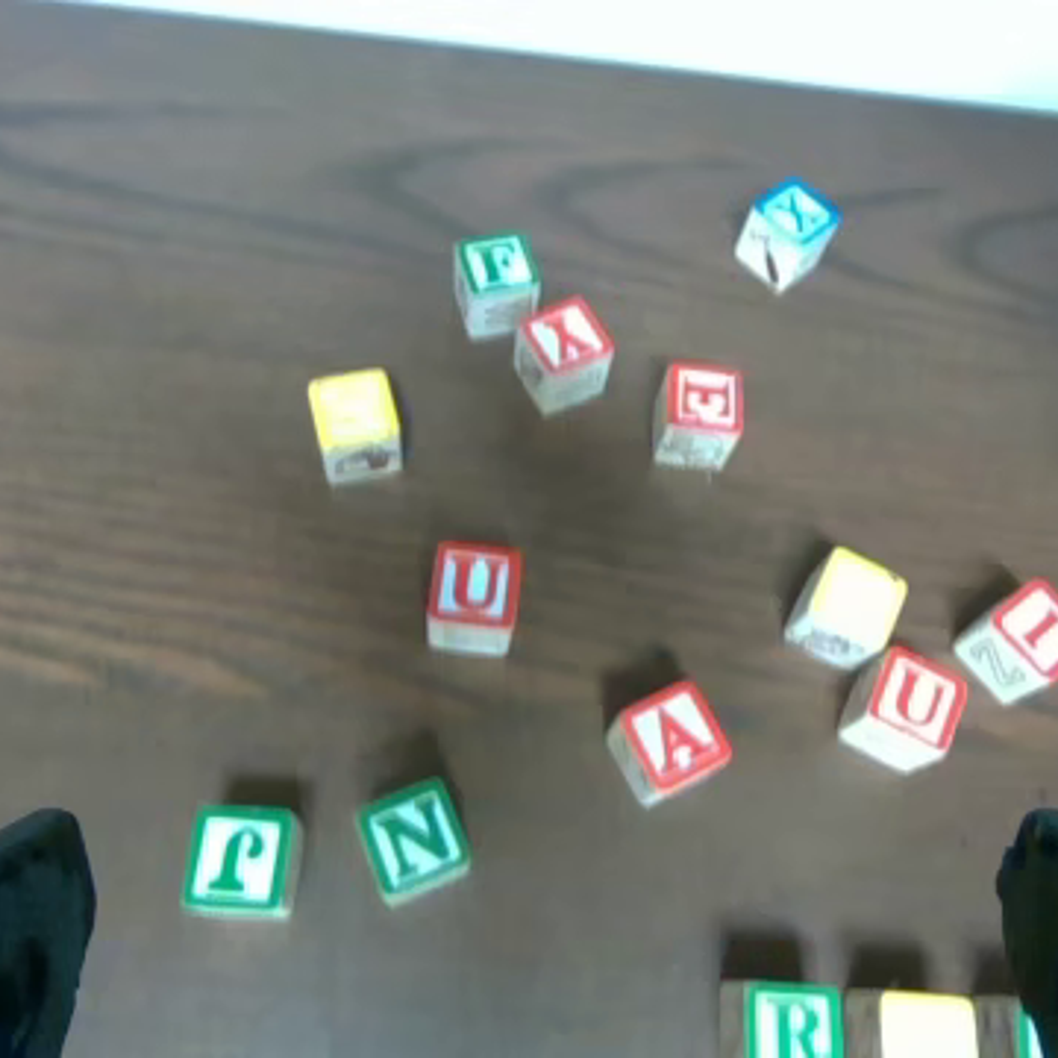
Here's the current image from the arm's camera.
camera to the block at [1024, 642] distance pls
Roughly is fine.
about 35 centimetres
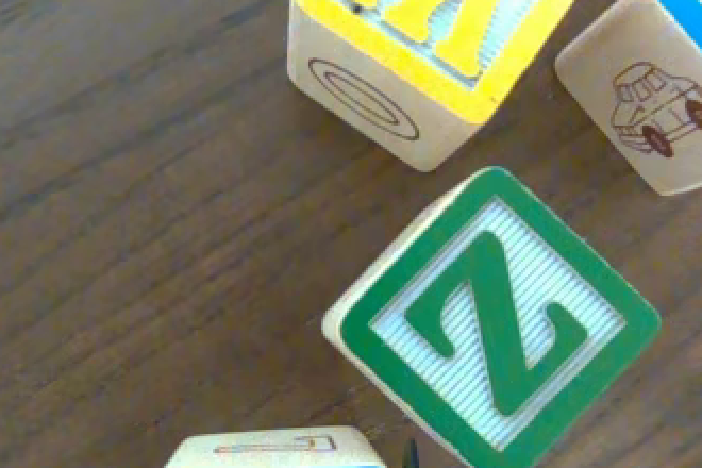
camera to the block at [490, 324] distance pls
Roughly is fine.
about 8 centimetres
